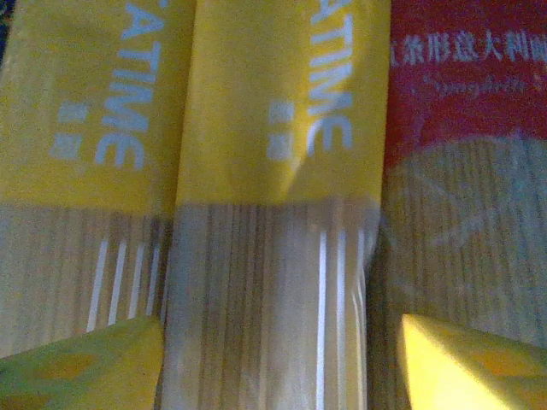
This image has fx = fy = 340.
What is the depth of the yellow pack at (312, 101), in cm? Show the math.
Physical size ≈ 7.0 cm
Opposite edges: (188, 100), (386, 102)
Size in pixels = sqrt((386 - 188)^2 + (102 - 100)^2) = 198 px
Depth = focal length * physical size / size in pixels = 340 * 7.0 / 198 = 12.0 cm
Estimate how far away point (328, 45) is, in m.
0.117
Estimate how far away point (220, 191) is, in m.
0.108
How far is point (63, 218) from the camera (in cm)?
11.1
